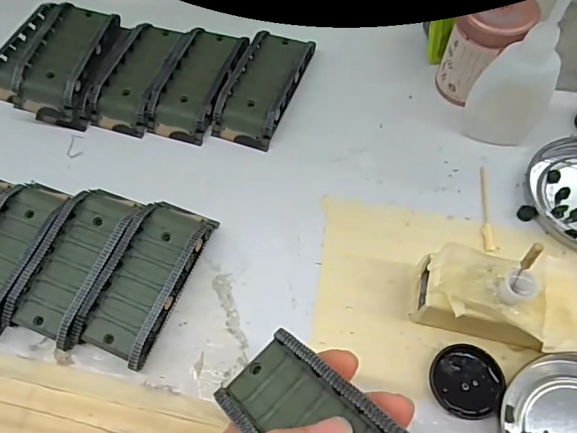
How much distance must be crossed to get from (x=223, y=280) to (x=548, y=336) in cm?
17.1

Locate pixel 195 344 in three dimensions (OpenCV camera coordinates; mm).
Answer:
(-52, 73, 261)

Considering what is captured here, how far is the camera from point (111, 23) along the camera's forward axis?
35.0cm

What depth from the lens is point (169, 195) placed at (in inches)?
12.28

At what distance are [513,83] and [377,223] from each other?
11.2 centimetres

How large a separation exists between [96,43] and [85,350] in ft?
0.708

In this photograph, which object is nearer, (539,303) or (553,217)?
(539,303)

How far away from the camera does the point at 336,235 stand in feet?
0.949

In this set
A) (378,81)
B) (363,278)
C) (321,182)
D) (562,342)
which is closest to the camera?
(562,342)

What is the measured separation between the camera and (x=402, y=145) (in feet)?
1.051

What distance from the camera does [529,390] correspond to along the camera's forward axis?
24.5 centimetres

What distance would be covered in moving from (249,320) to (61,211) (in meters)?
0.134

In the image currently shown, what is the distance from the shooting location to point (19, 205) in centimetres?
29.1

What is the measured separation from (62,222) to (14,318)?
0.061 metres

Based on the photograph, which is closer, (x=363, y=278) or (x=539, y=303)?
(x=539, y=303)

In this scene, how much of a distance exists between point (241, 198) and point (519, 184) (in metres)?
0.177

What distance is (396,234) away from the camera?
0.289 meters

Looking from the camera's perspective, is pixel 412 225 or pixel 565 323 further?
pixel 412 225

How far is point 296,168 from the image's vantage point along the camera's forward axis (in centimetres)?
31.4

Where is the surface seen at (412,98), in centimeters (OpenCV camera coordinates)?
(8.8, -8.4, 33.6)

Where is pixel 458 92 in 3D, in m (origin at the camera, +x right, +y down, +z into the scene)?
(0.115, -0.084, 0.323)

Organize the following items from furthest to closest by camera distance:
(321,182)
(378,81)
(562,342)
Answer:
(378,81) → (321,182) → (562,342)

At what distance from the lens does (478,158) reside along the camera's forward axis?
0.311 metres
